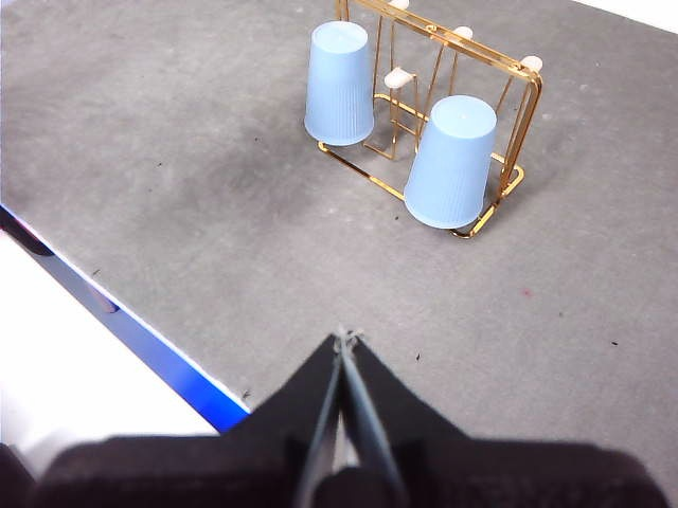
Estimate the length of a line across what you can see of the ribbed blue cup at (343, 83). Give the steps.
Real size ≈ 6.5 cm
Edges: (307, 83), (371, 83)
Size in the image = 371 − 307 = 64 px
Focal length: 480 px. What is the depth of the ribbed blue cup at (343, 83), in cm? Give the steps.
Depth = focal length × real size / size in the image = 480 × 6.5 / 64 = 48.8 cm
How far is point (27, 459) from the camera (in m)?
0.406
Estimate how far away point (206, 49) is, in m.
0.701
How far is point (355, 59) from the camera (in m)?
0.459
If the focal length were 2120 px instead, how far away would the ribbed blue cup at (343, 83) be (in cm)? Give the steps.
Depth = focal length × real size / size in the image = 2120 × 6.5 / 64 = 215.3 cm
